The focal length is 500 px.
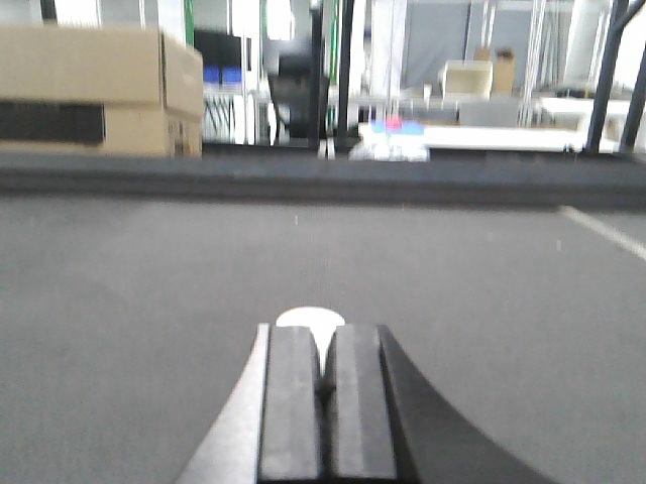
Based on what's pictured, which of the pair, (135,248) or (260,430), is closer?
(260,430)

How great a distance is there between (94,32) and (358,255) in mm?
633

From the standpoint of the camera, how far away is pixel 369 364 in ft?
0.33

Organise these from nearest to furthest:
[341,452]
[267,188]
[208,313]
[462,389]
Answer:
1. [341,452]
2. [462,389]
3. [208,313]
4. [267,188]

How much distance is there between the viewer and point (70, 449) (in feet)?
1.08

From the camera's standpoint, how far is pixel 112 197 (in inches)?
36.85

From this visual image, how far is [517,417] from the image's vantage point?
14.03 inches

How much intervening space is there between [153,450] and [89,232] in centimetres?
50.2

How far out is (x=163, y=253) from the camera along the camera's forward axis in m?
0.67

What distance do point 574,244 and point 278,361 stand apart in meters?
0.74

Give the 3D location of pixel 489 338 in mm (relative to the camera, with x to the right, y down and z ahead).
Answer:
(154, 105, 465)

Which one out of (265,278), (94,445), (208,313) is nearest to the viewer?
(94,445)

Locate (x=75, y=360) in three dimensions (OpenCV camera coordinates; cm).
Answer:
(-20.9, 11.5, 42.7)

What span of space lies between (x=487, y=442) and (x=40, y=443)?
349mm

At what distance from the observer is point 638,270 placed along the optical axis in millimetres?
634

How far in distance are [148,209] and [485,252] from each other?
0.56 meters

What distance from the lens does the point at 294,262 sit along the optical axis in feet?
2.12

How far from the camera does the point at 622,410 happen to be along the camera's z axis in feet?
1.20

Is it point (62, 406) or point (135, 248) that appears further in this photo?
point (135, 248)

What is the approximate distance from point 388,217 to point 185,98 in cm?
50.0

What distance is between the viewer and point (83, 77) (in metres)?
0.91

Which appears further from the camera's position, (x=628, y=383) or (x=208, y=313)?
(x=208, y=313)

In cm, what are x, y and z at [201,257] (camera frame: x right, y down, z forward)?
(-15.9, 4.2, 65.8)
